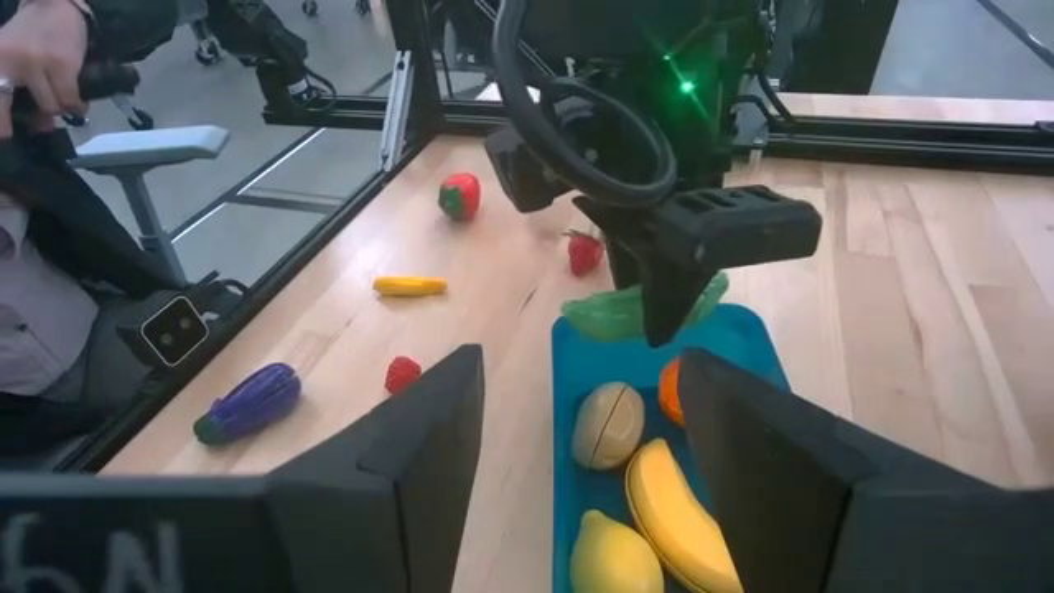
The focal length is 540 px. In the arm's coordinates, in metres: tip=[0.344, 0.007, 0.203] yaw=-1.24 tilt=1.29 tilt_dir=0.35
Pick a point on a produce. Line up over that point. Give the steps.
Produce: at (616, 567)
Spot straight below the gripper: below the picture
Gap right in the picture ≈ 0.021 m
Gap up in the picture ≈ 0.049 m
Picture right, in the arm's axes = (cos(yaw), sin(yaw)) = (cos(-1.24), sin(-1.24)) = (0.325, -0.946)
Picture up, in the arm's axes = (-sin(yaw), cos(yaw)) = (0.946, 0.325)
Move = gap right × picture right + gap up × picture up = 0.021 × (0.325, -0.946) + 0.049 × (0.946, 0.325) = (0.053, -0.004) m
New position = tip + move = (0.344, 0.007) + (0.053, -0.004) = (0.397, 0.003) m
Length of the move = √(0.053² + (-0.004)²) = 0.053 m
Already lined up (within 0.02 m)? 0.053 ≥ 0.02, so no
